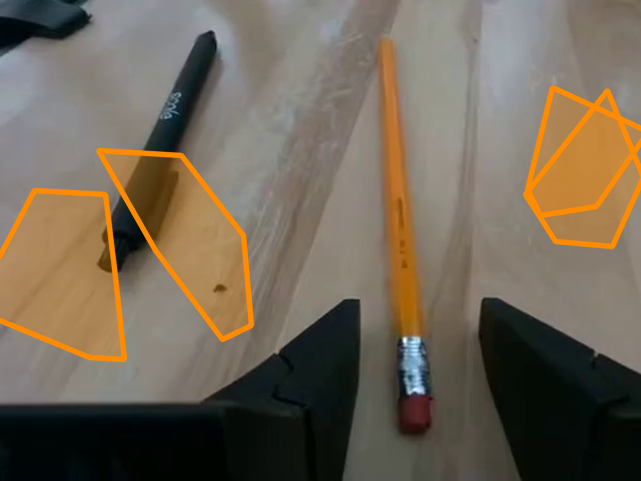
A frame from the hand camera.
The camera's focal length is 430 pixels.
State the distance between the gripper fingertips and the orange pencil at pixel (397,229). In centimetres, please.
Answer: 3.2
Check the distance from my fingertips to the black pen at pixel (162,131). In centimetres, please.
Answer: 11.6
